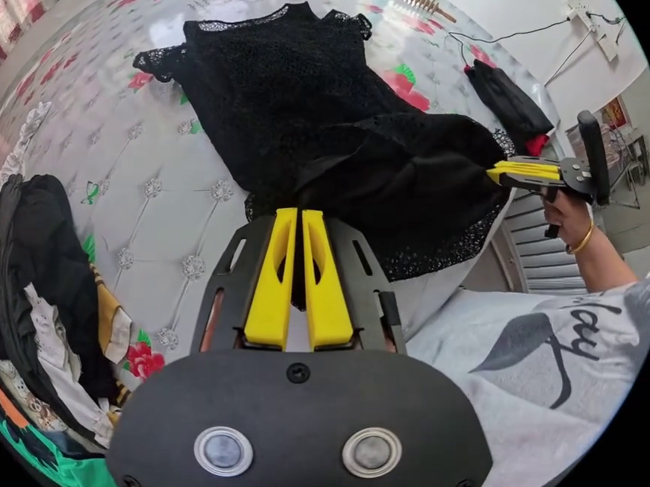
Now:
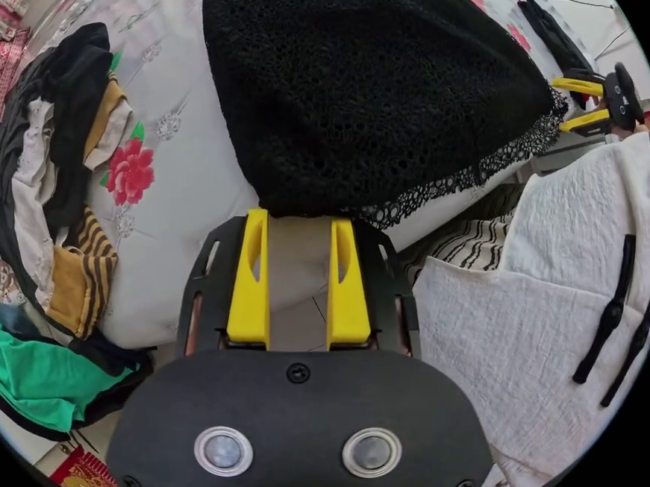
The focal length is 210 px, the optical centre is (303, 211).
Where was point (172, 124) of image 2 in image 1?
[172, 337]
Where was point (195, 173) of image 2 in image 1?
hidden
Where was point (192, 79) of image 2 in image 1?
[173, 299]
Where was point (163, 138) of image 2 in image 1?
[168, 347]
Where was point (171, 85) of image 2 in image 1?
[157, 302]
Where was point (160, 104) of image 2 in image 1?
[154, 318]
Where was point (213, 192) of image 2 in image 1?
hidden
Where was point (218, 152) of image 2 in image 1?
hidden
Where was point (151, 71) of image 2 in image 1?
[132, 280]
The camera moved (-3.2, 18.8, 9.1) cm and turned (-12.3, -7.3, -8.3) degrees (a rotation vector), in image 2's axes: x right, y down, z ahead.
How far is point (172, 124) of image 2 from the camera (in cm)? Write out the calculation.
In image 1: (172, 337)
Lens distortion: too large to triangulate
Depth by eye ≈ 18.7 cm
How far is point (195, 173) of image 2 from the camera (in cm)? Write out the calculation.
In image 1: hidden, so can't triangulate
Depth by eye ≈ 18.5 cm
